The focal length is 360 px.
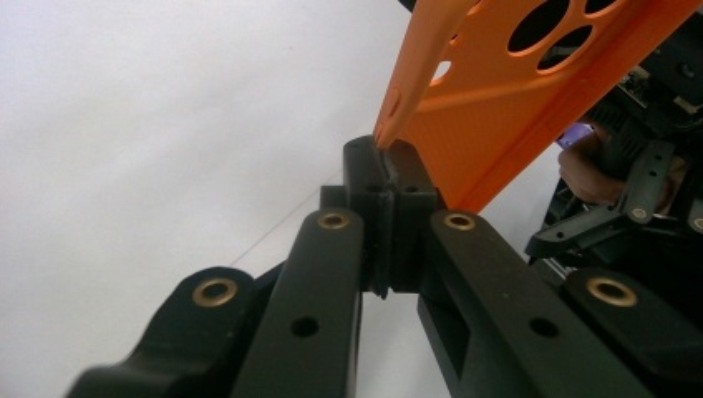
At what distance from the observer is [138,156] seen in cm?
25.0

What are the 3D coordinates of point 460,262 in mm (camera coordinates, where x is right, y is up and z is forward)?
(20, -12, 67)

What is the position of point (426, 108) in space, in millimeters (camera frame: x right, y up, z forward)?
(25, 30, 120)

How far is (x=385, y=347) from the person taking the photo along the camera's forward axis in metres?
0.260

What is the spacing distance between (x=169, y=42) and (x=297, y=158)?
151 millimetres

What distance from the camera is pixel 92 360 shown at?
0.187 m

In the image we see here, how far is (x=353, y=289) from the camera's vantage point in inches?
2.42

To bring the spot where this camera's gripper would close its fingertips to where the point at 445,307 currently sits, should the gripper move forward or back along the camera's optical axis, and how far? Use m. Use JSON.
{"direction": "back", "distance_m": 0.027}

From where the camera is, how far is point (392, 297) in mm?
283

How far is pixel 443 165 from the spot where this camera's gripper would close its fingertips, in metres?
0.065

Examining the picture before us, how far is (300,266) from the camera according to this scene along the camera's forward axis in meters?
0.067

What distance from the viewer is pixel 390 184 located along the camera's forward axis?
9.3cm

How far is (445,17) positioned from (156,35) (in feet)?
1.030

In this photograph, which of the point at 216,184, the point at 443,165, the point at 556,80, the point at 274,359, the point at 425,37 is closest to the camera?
the point at 274,359

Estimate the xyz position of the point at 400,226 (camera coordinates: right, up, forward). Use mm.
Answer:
(12, -7, 89)

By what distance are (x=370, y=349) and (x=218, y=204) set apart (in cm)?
15.0

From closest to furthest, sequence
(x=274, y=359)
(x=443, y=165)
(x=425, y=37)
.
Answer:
(x=274, y=359)
(x=425, y=37)
(x=443, y=165)

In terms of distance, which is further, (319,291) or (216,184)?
(216,184)

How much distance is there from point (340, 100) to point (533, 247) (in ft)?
0.812

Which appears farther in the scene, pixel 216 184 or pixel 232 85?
pixel 232 85

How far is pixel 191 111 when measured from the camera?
28.7 centimetres

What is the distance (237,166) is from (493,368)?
25.6 cm

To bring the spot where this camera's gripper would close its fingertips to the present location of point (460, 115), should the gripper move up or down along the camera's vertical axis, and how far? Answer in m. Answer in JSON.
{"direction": "up", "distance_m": 0.026}

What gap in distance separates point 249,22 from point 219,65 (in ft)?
0.253

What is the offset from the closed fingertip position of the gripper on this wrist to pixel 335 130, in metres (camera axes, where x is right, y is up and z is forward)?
(-0.020, 0.061, 0.237)

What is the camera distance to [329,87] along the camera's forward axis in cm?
37.1

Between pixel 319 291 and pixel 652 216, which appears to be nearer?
pixel 319 291
